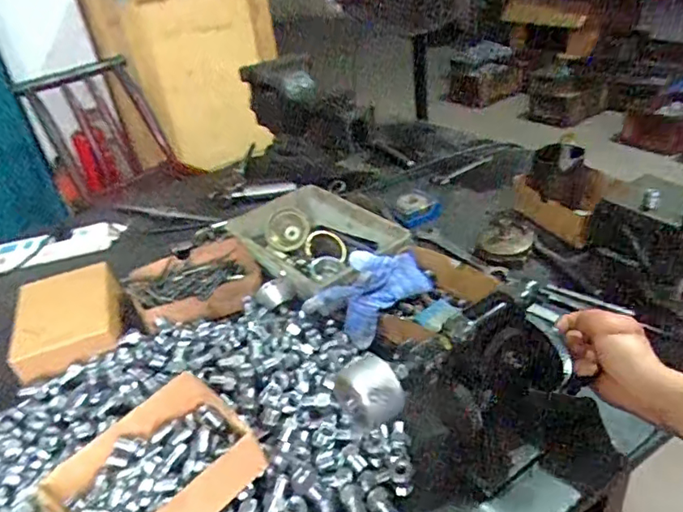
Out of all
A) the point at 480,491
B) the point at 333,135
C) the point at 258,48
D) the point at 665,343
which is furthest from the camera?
the point at 258,48

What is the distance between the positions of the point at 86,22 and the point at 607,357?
89.53 inches

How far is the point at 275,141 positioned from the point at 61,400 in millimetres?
823

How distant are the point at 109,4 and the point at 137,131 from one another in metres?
0.50

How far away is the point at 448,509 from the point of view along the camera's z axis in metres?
0.47

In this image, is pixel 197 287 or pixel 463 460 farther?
pixel 197 287

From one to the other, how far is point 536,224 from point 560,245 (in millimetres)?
67

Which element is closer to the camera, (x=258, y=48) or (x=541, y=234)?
(x=541, y=234)

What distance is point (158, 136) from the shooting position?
197.0 centimetres

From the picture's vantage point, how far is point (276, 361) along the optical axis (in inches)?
23.15

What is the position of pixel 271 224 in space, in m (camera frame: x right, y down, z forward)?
(-0.112, -0.051, 0.863)

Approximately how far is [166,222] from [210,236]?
4.54 inches

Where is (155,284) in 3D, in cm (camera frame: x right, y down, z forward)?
(-26.8, 4.1, 77.3)

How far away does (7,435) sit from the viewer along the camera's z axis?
578 mm

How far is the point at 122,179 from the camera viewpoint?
199.1 centimetres

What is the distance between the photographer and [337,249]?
0.80m

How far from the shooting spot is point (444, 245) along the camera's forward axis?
2.813 ft

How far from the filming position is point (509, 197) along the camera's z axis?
2.874 feet

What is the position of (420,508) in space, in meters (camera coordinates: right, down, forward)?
(0.069, 0.221, 0.472)

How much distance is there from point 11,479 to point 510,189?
0.77 meters

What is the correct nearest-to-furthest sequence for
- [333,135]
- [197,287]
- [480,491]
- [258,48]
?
[480,491], [197,287], [333,135], [258,48]

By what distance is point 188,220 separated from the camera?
3.177ft
